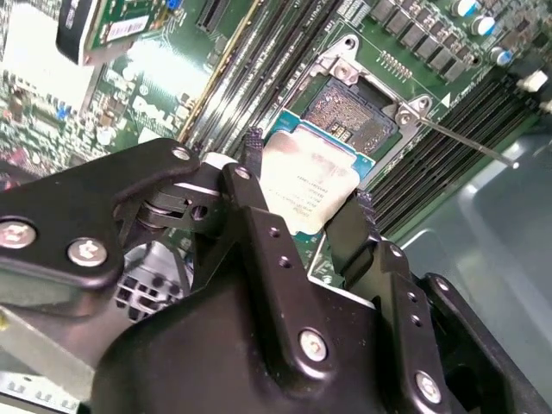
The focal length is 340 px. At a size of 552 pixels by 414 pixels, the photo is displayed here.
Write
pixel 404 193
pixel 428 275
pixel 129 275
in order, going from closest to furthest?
pixel 428 275
pixel 404 193
pixel 129 275

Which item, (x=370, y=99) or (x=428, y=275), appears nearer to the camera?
(x=428, y=275)

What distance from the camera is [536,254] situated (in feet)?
0.543

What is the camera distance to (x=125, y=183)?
0.081 meters

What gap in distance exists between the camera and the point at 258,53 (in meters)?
0.184

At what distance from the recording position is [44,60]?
7.35 inches

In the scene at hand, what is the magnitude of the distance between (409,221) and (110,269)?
0.220 metres

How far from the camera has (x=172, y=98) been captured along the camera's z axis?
8.00 inches

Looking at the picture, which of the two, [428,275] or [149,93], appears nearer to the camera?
[428,275]

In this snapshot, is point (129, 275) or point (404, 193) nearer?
point (404, 193)

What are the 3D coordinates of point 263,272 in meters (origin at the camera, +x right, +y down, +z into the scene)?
(-0.002, 0.014, 0.071)

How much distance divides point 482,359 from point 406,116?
14.4 cm

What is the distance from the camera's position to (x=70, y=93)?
7.73 inches

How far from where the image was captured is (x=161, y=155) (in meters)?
0.098

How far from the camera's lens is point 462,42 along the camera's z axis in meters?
0.178

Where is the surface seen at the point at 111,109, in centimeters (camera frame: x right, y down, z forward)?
(-10.0, -5.9, 20.8)

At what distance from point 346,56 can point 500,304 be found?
0.489 feet

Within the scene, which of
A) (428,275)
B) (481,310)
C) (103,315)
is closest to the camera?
(103,315)

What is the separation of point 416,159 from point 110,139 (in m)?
0.195

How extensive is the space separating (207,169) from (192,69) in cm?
10.7

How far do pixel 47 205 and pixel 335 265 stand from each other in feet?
0.335

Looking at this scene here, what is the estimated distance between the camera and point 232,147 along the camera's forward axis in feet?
0.710

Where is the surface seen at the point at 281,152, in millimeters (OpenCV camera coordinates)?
(3, -21, 137)
